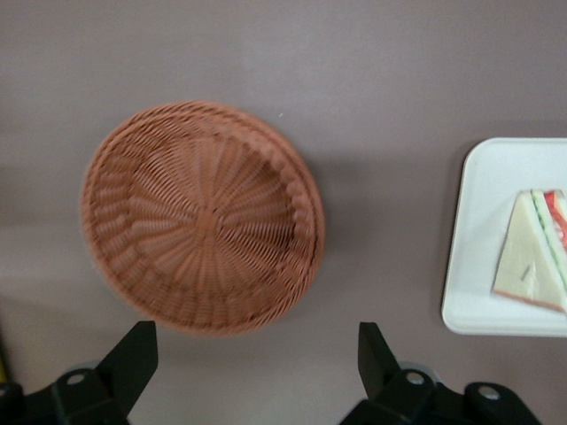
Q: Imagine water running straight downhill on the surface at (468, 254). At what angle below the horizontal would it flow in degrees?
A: 0
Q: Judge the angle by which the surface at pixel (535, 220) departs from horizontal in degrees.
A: 13
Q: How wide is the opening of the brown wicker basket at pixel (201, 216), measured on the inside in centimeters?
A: 28
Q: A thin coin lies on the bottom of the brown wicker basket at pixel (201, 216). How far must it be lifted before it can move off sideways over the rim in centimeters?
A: 5
